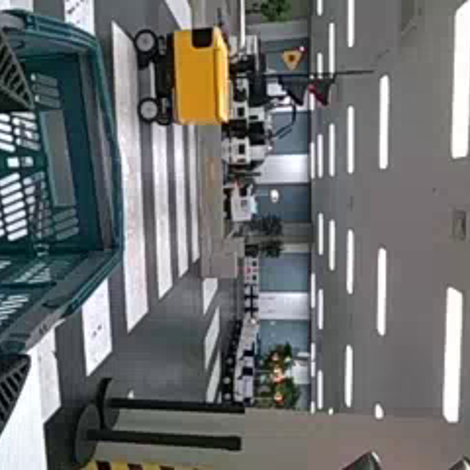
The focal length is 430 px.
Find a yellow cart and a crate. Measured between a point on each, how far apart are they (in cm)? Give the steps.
Yellow cart: at (185, 53), depth ≈ 334.2 cm
Crate: at (0, 181), depth ≈ 40.3 cm
Difference in the image plane ≈ 137.4 cm
Depth difference = 334.2 − 40.3 = 293.9 cm
Distance = √(difference in the image plane² + depth difference²) = √(137.4² + 293.9²) = 324.4 cm
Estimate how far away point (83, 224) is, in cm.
39.3
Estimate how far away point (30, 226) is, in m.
0.408
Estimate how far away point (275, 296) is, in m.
13.995
